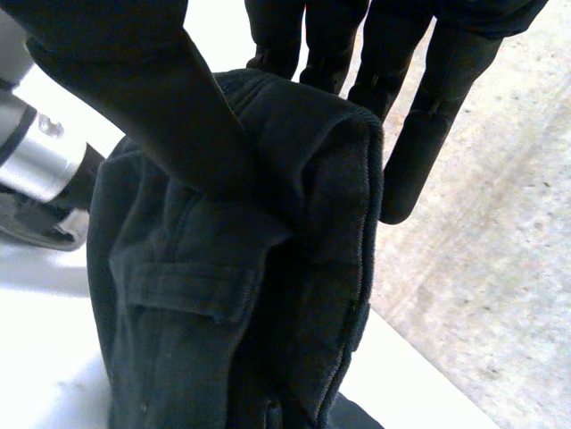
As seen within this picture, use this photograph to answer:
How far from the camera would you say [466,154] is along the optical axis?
75.0 cm

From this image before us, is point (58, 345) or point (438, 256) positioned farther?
point (438, 256)

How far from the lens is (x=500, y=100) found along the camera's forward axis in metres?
0.720

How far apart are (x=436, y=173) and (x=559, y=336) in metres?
0.378

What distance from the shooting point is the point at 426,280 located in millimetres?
770

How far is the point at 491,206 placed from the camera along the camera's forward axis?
71.1cm

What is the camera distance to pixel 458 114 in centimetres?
76.8

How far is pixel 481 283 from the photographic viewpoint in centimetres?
70.6

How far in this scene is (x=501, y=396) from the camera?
66.2cm

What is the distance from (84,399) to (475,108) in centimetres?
82.9

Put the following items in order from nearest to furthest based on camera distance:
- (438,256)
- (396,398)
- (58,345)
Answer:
1. (58,345)
2. (396,398)
3. (438,256)

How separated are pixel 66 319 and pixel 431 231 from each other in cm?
69.6

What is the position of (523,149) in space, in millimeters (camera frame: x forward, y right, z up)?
(688, 476, 122)

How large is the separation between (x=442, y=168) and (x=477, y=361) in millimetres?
404

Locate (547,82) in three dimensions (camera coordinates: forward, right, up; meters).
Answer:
(0.674, 0.514, 0.250)

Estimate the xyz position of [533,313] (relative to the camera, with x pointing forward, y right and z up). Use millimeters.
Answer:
(649, 468, -189)

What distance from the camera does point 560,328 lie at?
0.623m

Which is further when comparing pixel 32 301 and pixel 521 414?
pixel 521 414

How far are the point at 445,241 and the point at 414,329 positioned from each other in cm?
20.4

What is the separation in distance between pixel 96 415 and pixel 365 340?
494 millimetres

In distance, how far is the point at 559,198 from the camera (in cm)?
64.5

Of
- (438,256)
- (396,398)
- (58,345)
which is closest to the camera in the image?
(58,345)

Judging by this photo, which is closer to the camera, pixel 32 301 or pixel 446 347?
pixel 32 301
